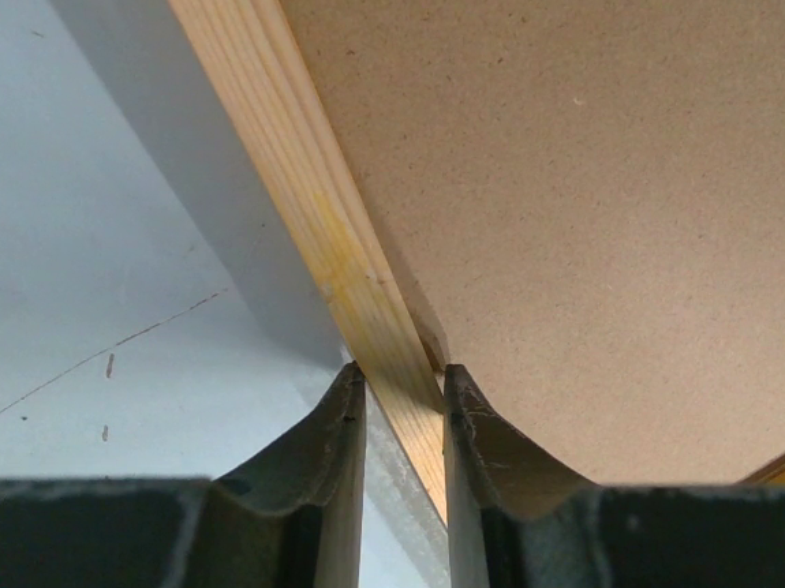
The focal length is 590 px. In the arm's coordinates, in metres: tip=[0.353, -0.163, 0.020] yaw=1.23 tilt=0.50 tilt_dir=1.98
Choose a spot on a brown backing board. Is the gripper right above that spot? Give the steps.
Brown backing board: pixel (669, 158)
Where the gripper would land: (408, 378)
Offset right in the image ~ 0.072 m
Offset up in the image ~ 0.048 m
Image right, in the arm's axes = (cos(yaw), sin(yaw)) = (cos(1.23), sin(1.23)) = (0.334, 0.942)
Image up, in the arm's axes = (-sin(yaw), cos(yaw)) = (-0.942, 0.334)
Move = offset right * image right + offset up * image up = 0.072 * (0.334, 0.942) + 0.048 * (-0.942, 0.334) = (-0.021, 0.084) m
Goal = tip + move = (0.353, -0.163) + (-0.021, 0.084) = (0.332, -0.079) m
Length of the move = sqrt((-0.021)**2 + 0.084**2) = 0.087 m
Lined up (within 0.02 m)? 0.087 >= 0.02, so no
